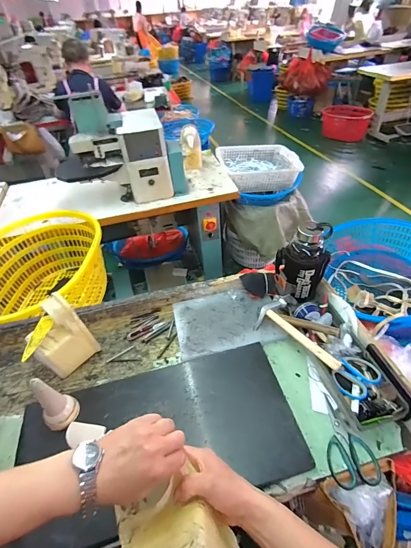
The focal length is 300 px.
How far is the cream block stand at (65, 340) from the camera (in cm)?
75.8
